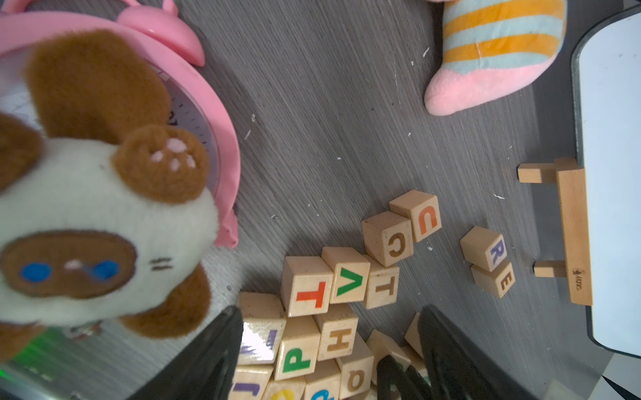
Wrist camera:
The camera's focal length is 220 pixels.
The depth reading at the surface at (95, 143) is 0.07 m.
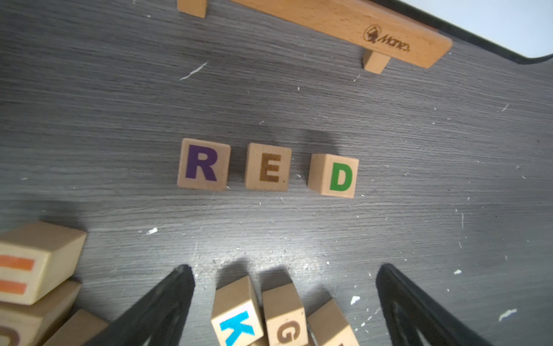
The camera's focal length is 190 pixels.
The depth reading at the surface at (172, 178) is 0.14 m.
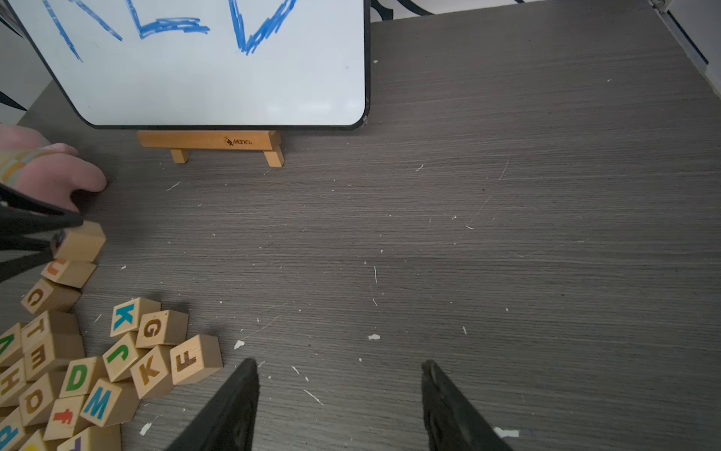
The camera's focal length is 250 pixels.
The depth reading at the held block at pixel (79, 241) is 0.27 m.
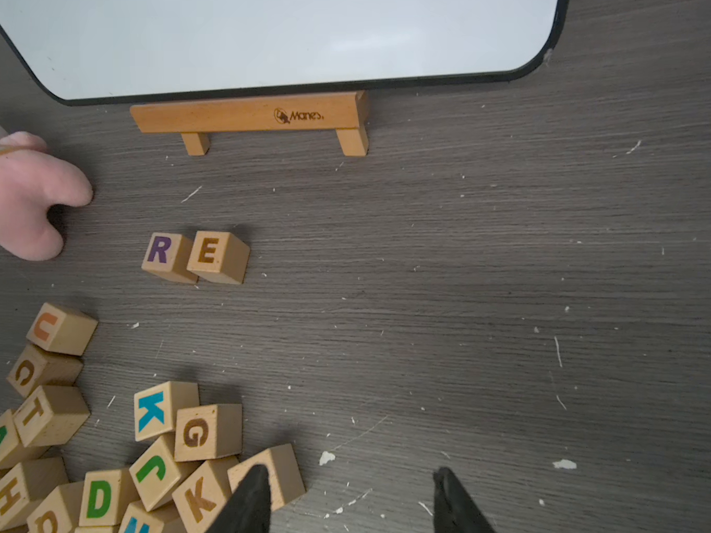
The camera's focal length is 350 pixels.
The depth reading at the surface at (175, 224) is 0.32 m.
